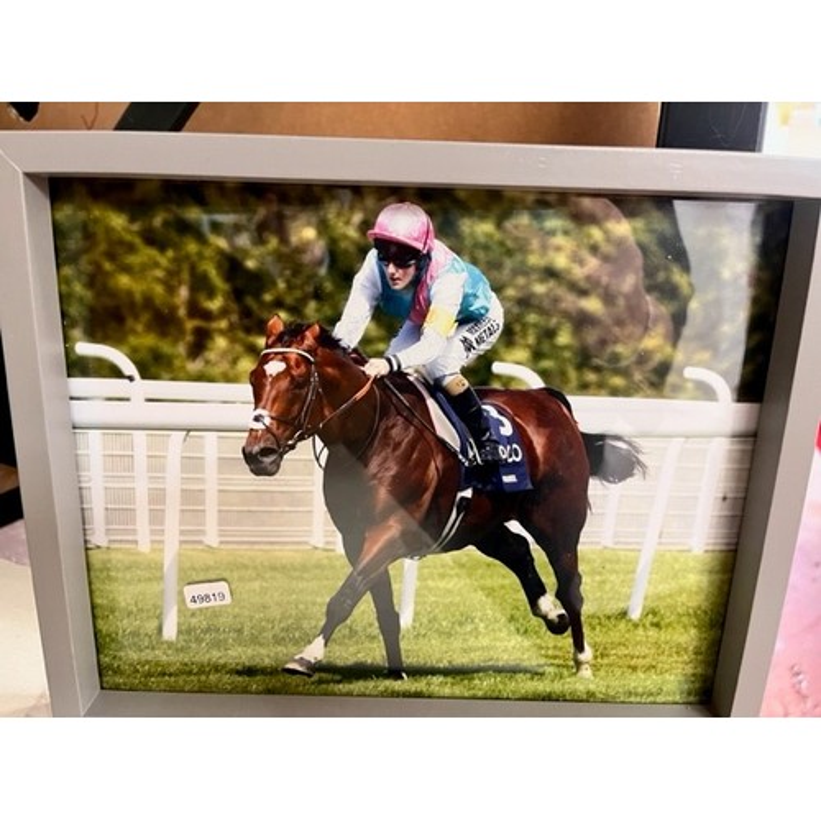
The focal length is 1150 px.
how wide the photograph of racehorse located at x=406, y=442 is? 24.5 cm
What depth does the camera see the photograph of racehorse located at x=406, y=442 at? 42.0 cm
